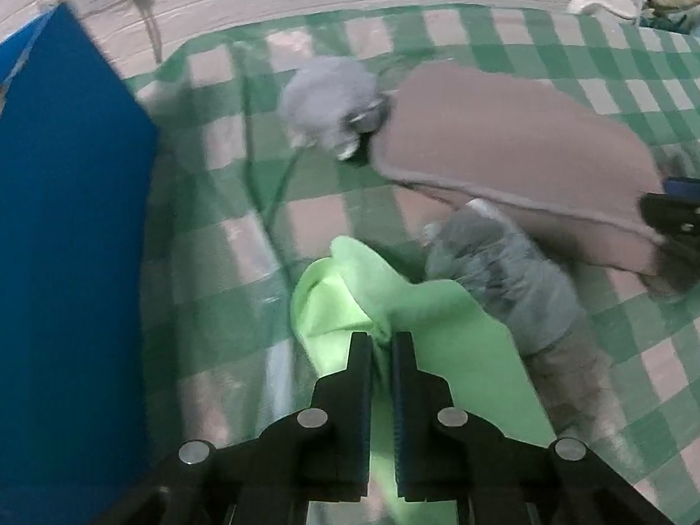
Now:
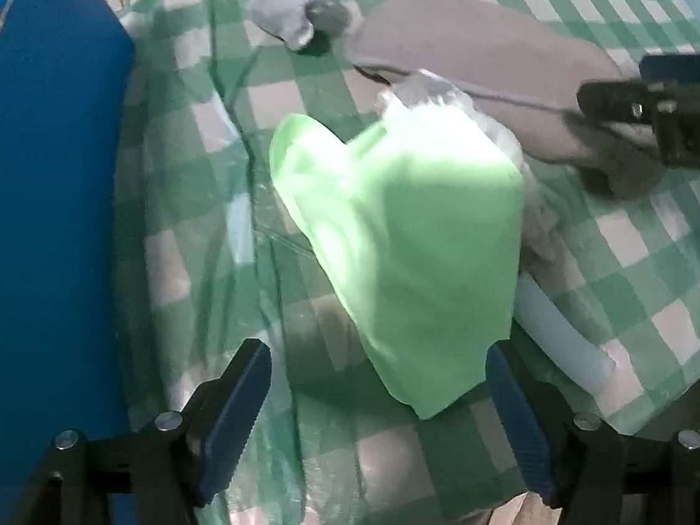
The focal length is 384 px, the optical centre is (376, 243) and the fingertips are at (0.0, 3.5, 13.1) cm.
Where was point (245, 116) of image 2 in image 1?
[285, 239]
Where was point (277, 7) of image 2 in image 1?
[314, 119]
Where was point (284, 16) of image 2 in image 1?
[321, 130]
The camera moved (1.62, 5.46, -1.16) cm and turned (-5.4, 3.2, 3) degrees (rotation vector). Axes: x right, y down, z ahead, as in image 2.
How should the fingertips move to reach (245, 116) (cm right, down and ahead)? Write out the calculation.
Match in image 1: (285, 239)
Lens distortion: too large to triangulate
Depth ≈ 19.9 cm
Right of the camera ≈ -7.4 cm
Down from the camera ≈ -7.2 cm
Offset = (right, down, depth) − fingertips = (-7.4, -7.2, 19.9) − (0.0, 3.5, 13.1) = (-7.4, -10.7, 6.8) cm
Between the fingers? no
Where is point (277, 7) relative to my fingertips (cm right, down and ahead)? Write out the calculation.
Match in image 1: (314, 119)
Lens distortion: too large to triangulate
Depth ≈ 18.3 cm
Right of the camera ≈ -5.6 cm
Down from the camera ≈ -13.5 cm
Offset = (right, down, depth) − fingertips = (-5.6, -13.5, 18.3) − (0.0, 3.5, 13.1) = (-5.6, -17.0, 5.2) cm
Between the fingers? no
